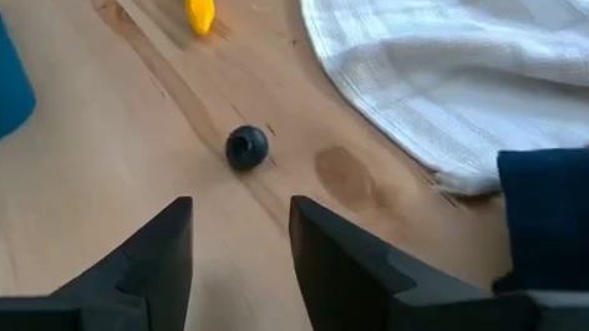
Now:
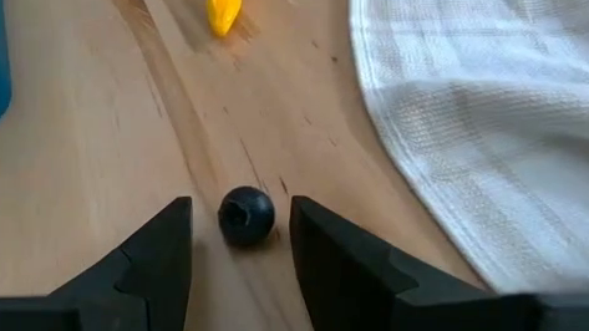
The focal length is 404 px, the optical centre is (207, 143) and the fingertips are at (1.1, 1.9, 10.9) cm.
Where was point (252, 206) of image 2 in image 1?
[251, 137]
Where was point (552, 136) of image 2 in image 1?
[458, 69]
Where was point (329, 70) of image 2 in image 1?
[291, 50]
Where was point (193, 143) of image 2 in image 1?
[195, 113]
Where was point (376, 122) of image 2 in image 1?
[333, 78]
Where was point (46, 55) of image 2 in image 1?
[57, 69]
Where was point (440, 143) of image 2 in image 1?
[381, 84]
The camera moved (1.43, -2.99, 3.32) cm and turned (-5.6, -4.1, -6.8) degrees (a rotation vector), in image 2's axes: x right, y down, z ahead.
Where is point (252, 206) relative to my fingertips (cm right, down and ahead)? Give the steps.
In image 1: (251, 137)
Lens distortion: small
With the camera's turn undone = (251, 137) rotated by (5.6, 4.1, 6.8) degrees = (284, 104)
Disparity in y = 104 − 206 = -102 px
Pixels from centre = 104 − 143 = -39 px
Depth = (focal length × move down − pixels from centre × move ahead) ÷ disparity = (404 × (-2.99) − (-39) × 3.32) ÷ (-102) = (-1207.96 − (-129.48)) ÷ (-102) = -1078.48 ÷ (-102) = 10.6 cm
Right of the camera = (x − centre x) × depth ÷ focal length = (252 − 207) × 10.6 ÷ 404 = 1.2 cm
Down from the camera = (y − centre y) × depth ÷ focal length = (206 − 143) × 10.6 ÷ 404 = 1.7 cm
Offset = (right, down, depth) − fingertips = (1.2, 1.7, 10.6) − (1.1, 1.9, 10.9) = (0.1, -0.2, -0.3) cm
Between the fingers? yes
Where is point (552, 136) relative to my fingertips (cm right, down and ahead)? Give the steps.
In image 1: (458, 69)
Lens distortion: small
With the camera's turn undone = (458, 69) rotated by (5.6, 4.1, 6.8) degrees = (516, 57)
Disparity in y = 57 − 136 = -79 px
Pixels from centre = 57 − 143 = -86 px
Depth = (focal length × move down − pixels from centre × move ahead) ÷ disparity = (404 × (-2.99) − (-86) × 3.32) ÷ (-79) = (-1207.96 − (-285.52)) ÷ (-79) = -922.44 ÷ (-79) = 11.7 cm
Right of the camera = (x − centre x) × depth ÷ focal length = (552 − 207) × 11.7 ÷ 404 = 10.0 cm
Down from the camera = (y − centre y) × depth ÷ focal length = (136 − 143) × 11.7 ÷ 404 = -0.2 cm
Offset = (right, down, depth) − fingertips = (10.0, -0.2, 11.7) − (1.1, 1.9, 10.9) = (8.9, -2.1, 0.8) cm
Between the fingers? no
